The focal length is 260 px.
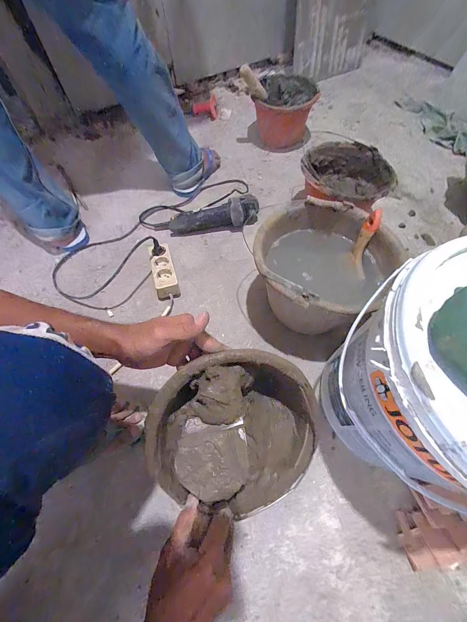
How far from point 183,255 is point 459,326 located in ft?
2.109

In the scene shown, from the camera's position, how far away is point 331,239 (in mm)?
574

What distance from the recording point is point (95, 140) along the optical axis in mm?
1057

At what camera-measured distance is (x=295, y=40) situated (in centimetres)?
114.5

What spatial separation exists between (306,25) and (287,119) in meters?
0.615

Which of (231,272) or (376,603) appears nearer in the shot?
(376,603)

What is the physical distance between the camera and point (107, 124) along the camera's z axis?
1013mm

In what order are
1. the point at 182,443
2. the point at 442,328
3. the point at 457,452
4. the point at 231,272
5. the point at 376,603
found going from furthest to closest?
the point at 231,272, the point at 376,603, the point at 182,443, the point at 442,328, the point at 457,452

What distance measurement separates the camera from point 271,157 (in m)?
0.957

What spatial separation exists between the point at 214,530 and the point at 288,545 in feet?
0.732

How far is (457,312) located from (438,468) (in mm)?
174

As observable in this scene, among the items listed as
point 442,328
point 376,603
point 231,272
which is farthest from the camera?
point 231,272

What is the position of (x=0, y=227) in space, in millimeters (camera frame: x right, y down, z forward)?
(-736, -263, 809)

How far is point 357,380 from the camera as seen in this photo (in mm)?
373

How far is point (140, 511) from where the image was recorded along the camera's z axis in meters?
0.471

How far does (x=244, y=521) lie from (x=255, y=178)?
0.967 meters

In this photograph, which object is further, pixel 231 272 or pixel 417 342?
pixel 231 272

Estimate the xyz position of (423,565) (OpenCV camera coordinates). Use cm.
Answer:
(31.6, 42.4, 42.5)

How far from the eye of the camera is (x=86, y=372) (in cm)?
22.4

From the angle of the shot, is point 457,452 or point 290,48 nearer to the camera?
point 457,452

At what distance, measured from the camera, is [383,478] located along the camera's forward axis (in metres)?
0.483

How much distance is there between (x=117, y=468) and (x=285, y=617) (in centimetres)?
36.7

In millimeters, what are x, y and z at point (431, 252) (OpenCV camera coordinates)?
(235, -69, 304)
